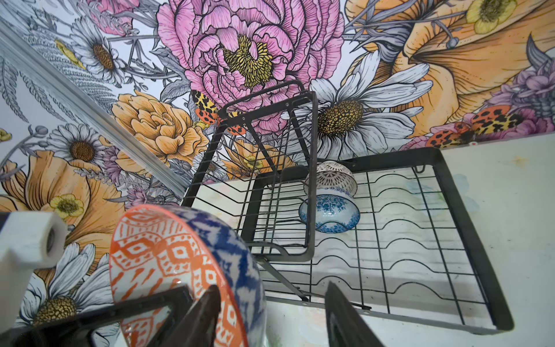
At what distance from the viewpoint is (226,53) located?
15.24 inches

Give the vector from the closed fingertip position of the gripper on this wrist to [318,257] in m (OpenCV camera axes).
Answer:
(0.096, 0.090, 0.302)

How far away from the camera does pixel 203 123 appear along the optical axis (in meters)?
0.540

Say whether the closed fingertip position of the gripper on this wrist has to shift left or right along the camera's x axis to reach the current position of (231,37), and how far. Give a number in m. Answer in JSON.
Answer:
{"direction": "left", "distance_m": 0.074}

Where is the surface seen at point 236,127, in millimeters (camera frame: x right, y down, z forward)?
(-97, -144, 529)

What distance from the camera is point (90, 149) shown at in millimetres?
549

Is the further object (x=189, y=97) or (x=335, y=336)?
(x=189, y=97)

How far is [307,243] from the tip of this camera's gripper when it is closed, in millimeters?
100

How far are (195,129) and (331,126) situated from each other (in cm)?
37.6

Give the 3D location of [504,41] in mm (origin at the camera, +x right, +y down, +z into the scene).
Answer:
(358, -207, 300)

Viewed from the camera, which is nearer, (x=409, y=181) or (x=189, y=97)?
(x=409, y=181)

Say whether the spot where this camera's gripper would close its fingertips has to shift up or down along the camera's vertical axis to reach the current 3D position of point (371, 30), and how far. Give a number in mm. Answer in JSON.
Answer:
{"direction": "up", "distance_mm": 286}

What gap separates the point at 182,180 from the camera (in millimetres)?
783

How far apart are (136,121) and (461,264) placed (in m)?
0.803

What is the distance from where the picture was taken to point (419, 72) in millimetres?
351

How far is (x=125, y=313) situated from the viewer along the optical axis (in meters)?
0.130

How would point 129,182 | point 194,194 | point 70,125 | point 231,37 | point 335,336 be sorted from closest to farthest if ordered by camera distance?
1. point 335,336
2. point 194,194
3. point 231,37
4. point 70,125
5. point 129,182

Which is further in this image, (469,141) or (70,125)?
(70,125)

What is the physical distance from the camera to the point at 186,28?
365 millimetres

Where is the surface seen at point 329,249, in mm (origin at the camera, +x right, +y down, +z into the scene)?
(117, 126, 396)

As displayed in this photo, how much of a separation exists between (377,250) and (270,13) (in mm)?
434

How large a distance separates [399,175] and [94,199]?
78.7cm

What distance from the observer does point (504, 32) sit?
0.963 feet

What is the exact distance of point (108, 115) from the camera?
57.0 cm

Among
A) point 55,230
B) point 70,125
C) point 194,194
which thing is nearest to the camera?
point 55,230

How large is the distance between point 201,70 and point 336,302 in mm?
476

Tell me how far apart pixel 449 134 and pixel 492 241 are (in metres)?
0.225
